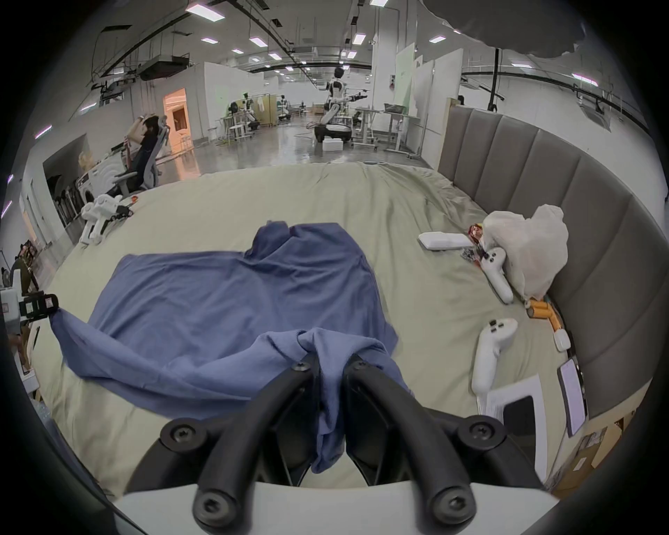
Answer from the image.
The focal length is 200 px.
### Camera-to-pixel (221,269) range?
33.1 cm

### Looking at this photo, what's the depth of pixel (343,429)?
8.1 cm

### How far apart are pixel (339,308) and pixel (507,272) in real space, point to point?
36.0 cm

### I want to know how far pixel (458,151) is from the camera.
60.0 cm

### Could you estimate how far pixel (333,147) is from the camera?
274.8 cm

